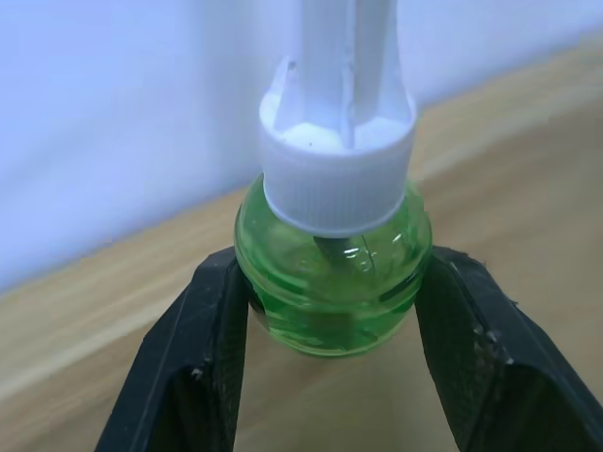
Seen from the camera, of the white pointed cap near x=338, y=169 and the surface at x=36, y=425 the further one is the surface at x=36, y=425.
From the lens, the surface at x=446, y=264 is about 8 centimeters away.
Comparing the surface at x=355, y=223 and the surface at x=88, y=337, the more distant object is the surface at x=88, y=337.
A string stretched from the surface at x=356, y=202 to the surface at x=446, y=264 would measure 3 centimeters.
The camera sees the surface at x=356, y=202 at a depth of 6 centimeters.
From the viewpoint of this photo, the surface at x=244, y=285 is 8 centimeters away.
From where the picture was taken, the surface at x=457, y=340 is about 7 centimeters away.
